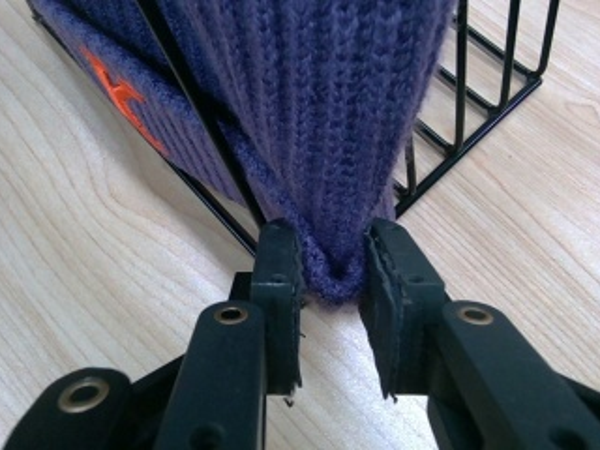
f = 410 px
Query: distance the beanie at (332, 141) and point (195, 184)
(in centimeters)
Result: Roughly 11.1 cm.
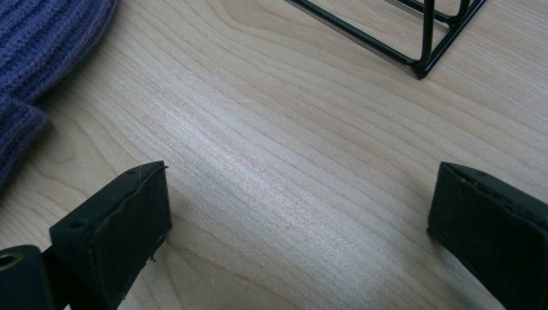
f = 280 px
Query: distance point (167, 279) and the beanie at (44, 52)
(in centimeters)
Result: Roughly 9.3 cm.
